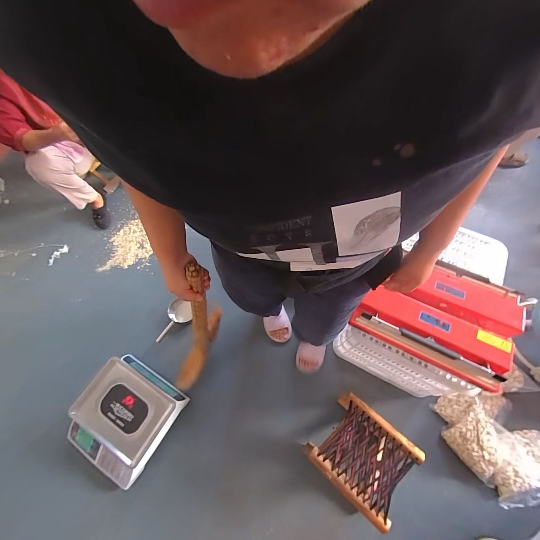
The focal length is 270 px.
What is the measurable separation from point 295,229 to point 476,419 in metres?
1.239

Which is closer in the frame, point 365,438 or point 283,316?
point 365,438

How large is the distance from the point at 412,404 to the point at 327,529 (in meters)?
0.555

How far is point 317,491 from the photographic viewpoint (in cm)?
100.6

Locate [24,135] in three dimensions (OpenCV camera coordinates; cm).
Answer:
(-101.9, -55.8, 111.8)

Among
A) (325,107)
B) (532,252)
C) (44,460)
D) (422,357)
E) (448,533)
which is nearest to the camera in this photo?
(325,107)

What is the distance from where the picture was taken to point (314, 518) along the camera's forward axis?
98.1 cm

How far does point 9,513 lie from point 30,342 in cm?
72.8

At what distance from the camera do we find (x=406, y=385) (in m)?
1.085

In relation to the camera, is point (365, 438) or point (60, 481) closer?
point (365, 438)

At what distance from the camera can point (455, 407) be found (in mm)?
1057

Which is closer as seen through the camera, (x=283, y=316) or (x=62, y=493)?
(x=283, y=316)

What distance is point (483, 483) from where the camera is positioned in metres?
0.974

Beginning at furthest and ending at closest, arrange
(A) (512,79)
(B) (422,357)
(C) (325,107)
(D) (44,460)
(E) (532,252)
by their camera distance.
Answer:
(E) (532,252)
(D) (44,460)
(B) (422,357)
(C) (325,107)
(A) (512,79)

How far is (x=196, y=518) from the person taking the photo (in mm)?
1090

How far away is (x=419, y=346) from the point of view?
2.614 ft

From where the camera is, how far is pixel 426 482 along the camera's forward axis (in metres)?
1.002

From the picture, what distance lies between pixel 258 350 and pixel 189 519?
718mm

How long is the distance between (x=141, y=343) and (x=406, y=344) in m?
1.076

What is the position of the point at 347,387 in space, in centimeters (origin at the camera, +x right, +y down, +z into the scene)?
(33.1, 49.9, 114.5)

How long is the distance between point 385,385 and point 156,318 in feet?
3.498

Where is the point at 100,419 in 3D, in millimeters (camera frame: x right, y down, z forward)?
(-624, 552, 992)

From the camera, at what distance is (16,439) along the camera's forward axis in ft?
4.049
